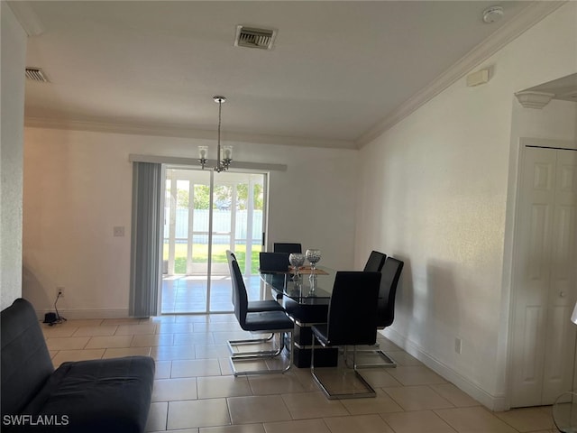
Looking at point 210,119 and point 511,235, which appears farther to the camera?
point 210,119

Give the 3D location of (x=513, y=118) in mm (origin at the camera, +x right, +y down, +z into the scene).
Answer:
(1572, -684, 2646)

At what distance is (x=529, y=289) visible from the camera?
2.73 m

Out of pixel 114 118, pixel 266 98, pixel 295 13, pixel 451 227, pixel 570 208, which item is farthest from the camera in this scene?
pixel 114 118

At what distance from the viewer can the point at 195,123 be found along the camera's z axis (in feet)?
15.5

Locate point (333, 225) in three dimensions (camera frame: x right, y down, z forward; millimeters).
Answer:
(633, 122, 5375)

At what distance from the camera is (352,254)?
545 centimetres

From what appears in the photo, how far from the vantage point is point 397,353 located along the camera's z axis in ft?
12.8

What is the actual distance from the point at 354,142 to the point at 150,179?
279 cm

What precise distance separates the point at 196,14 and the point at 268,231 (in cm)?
318

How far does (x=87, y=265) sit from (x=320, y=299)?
320 centimetres

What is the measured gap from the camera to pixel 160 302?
494cm

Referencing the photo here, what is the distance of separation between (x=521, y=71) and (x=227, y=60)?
6.98 ft

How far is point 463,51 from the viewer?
2906 millimetres

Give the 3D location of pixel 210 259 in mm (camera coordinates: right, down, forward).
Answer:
(-1055, 579, 5121)

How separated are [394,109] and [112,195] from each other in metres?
3.51

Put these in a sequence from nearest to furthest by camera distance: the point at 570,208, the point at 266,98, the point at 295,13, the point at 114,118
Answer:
the point at 295,13
the point at 570,208
the point at 266,98
the point at 114,118

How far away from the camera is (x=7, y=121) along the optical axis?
221 centimetres

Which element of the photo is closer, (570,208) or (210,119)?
(570,208)

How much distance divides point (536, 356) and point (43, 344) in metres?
3.37

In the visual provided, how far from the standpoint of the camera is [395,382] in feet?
10.5

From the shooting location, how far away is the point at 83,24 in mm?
2539

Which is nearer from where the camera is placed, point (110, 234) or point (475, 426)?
point (475, 426)
